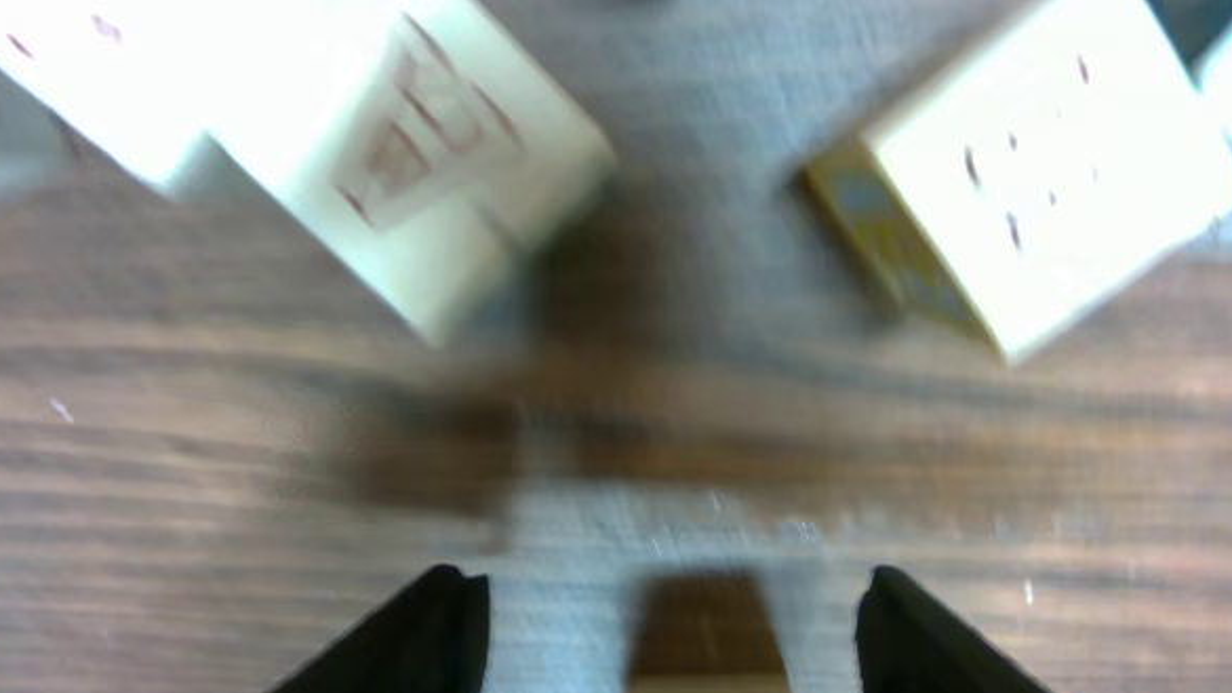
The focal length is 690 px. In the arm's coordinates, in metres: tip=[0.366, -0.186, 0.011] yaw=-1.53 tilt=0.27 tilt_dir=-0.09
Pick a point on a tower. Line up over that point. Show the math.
Tower: pixel (704, 662)
Spot straight below the gripper: (638, 549)
Gap right in the image ≈ 0.012 m
Gap up in the image ≈ -0.021 m
Image right, in the arm's axes = (cos(yaw), sin(yaw)) = (cos(-1.53), sin(-1.53)) = (0.041, -0.999)
Image up, in the arm's axes = (-sin(yaw), cos(yaw)) = (0.999, 0.041)
Move = gap right * image right + gap up * image up = 0.012 * (0.041, -0.999) + (-0.021) * (0.999, 0.041) = (-0.020, -0.013) m
New position = tip + move = (0.366, -0.186) + (-0.020, -0.013) = (0.346, -0.199) m
Distance to move = sqrt((-0.020)^2 + (-0.013)^2) = 0.024 m
Lined up before moving (within 0.02 m)? 0.024 >= 0.02, so no
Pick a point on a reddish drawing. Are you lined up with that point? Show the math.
Reddish drawing: pixel (426, 140)
Spot straight below the gripper: (638, 549)
Gap right in the image ≈ -0.023 m
Gap up in the image ≈ 0.061 m
Image right, in the arm's axes = (cos(yaw), sin(yaw)) = (cos(-1.53), sin(-1.53)) = (0.041, -0.999)
Image up, in the arm's axes = (-sin(yaw), cos(yaw)) = (0.999, 0.041)
Move = gap right * image right + gap up * image up = -0.023 * (0.041, -0.999) + 0.061 * (0.999, 0.041) = (0.060, 0.025) m
New position = tip + move = (0.366, -0.186) + (0.060, 0.025) = (0.426, -0.161) m
Distance to move = sqrt(0.060^2 + 0.025^2) = 0.065 m
Lined up (within 0.02 m)? 0.065 >= 0.02, so no
